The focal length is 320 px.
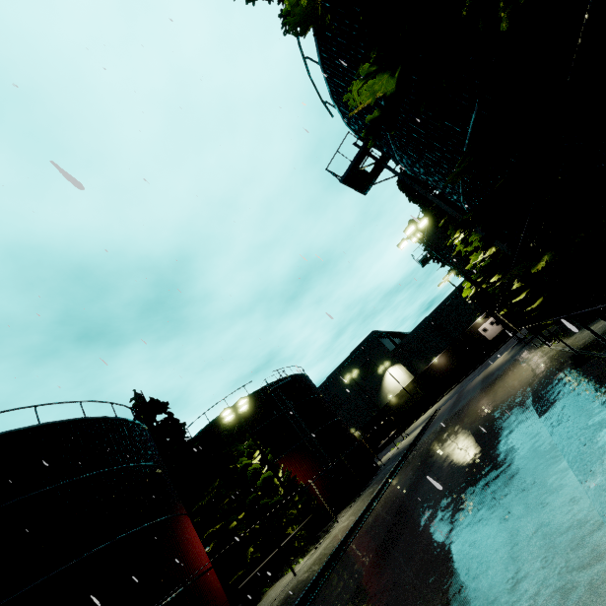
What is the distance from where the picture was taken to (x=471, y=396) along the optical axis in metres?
24.8

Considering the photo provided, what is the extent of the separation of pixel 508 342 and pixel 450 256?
84.5 ft

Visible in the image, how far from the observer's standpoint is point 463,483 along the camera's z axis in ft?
29.5

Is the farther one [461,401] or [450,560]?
[461,401]

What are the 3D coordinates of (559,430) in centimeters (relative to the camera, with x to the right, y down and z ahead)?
(571, 284, 691)

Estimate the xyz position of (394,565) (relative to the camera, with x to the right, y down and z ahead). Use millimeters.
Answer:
(2285, 6512, 7752)

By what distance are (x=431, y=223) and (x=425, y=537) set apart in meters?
19.0

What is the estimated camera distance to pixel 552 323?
1703 cm

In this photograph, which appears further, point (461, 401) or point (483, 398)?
point (461, 401)

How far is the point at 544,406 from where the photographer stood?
917 cm

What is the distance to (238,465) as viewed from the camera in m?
23.1

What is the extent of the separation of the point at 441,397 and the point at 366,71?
2207 inches

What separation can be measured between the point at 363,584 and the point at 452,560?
148 inches

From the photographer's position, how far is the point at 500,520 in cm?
573

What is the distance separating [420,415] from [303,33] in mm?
56576

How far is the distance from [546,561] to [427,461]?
13.2 m

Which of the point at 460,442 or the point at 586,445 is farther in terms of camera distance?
the point at 460,442

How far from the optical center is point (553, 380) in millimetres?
10549

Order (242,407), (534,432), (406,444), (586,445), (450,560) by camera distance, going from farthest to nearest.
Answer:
(406,444)
(242,407)
(534,432)
(450,560)
(586,445)

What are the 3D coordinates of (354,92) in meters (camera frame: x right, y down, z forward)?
(0.43, -1.76, 2.63)

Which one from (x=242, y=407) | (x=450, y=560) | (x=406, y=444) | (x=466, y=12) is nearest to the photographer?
(x=466, y=12)

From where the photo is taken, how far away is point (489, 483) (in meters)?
7.57

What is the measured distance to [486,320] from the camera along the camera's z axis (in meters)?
52.6
